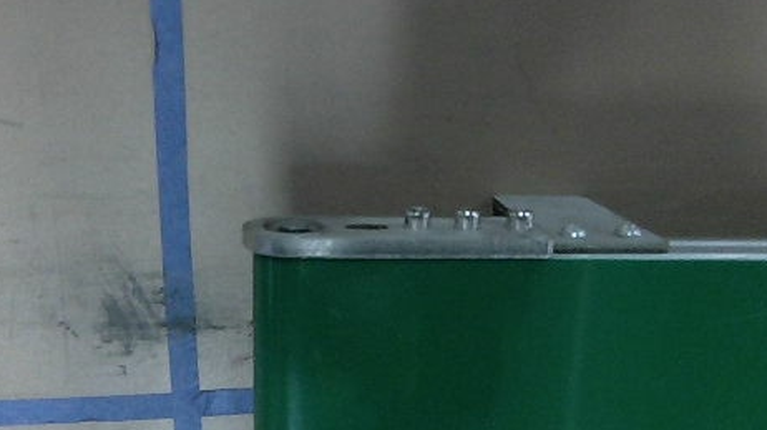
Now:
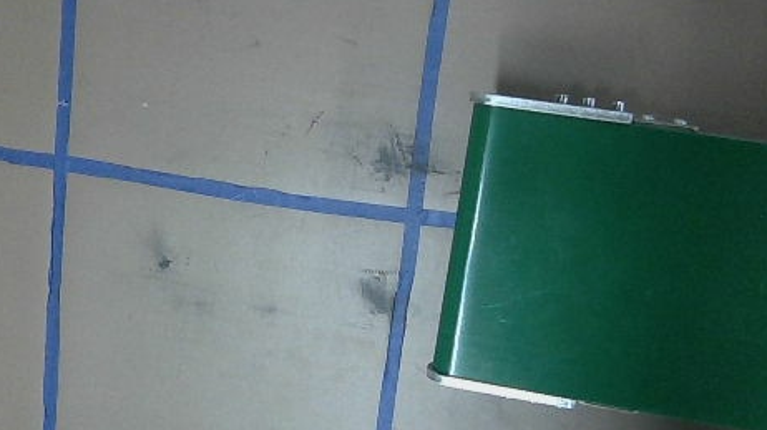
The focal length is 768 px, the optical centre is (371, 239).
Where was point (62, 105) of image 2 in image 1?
out of view
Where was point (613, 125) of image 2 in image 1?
[519, 261]
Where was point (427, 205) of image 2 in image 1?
[206, 383]
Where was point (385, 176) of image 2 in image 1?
[125, 348]
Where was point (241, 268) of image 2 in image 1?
out of view
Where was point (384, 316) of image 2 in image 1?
out of view
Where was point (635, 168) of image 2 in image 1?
[566, 331]
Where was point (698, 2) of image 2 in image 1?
out of view
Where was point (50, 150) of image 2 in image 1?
out of view
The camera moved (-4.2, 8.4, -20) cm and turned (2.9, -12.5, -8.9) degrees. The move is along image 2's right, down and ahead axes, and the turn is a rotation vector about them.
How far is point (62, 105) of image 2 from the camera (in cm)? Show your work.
Match in image 1: out of view, so can't triangulate
Depth by eye ≈ 51.4 cm
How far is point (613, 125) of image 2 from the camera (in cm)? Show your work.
Match in image 1: (519, 261)
Lens distortion: small
With the camera's turn undone = (519, 261) rotated by (-2.9, 12.5, 8.9) degrees = (695, 341)
Parallax in y = 341 - 125 = 216 px
Pixels from centre = 341 - 239 = 102 px
Depth = (focal length * move down - pixels from centre * move ahead) / parallax = (768 * 8.4 - 102 * (-20)) / 216 = (6451.2 - (-2040)) / 216 = 8491.2 / 216 = 39.3 cm
